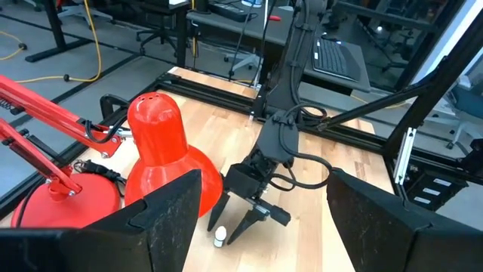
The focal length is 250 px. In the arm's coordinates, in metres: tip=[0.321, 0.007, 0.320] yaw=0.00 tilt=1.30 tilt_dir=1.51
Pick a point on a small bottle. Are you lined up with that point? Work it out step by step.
Small bottle: at (220, 233)
Going straight down, the gripper lands: below the picture
Offset right in the picture ≈ 0.009 m
Offset up in the picture ≈ 0.155 m
Picture right, in the arm's axes = (cos(yaw), sin(yaw)) = (cos(0.00), sin(0.00)) = (1.000, 0.000)
Picture up, in the arm's axes = (-sin(yaw), cos(yaw)) = (0.000, 1.000)
Move = offset right · picture right + offset up · picture up = 0.009 · (1.000, 0.000) + 0.155 · (0.000, 1.000) = (0.009, 0.155) m
Goal = tip + move = (0.321, 0.007) + (0.009, 0.155) = (0.330, 0.162) m
Length of the move = √(0.009² + 0.155²) = 0.155 m
Lined up (within 0.02 m)? 0.155 ≥ 0.02, so no
